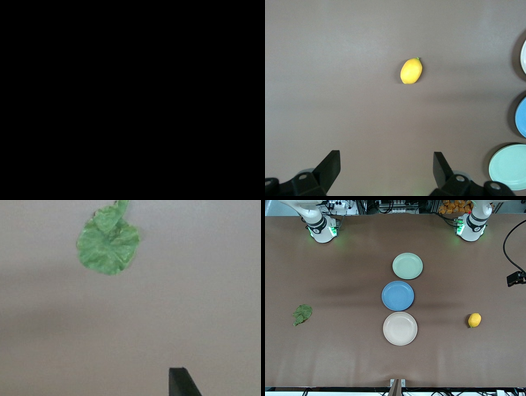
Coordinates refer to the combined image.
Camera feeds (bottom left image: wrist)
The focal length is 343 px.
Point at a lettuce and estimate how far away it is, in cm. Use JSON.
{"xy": [108, 239], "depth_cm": 61.3}
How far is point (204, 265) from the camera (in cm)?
61.9
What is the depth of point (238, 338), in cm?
63.1
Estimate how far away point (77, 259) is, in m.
0.621
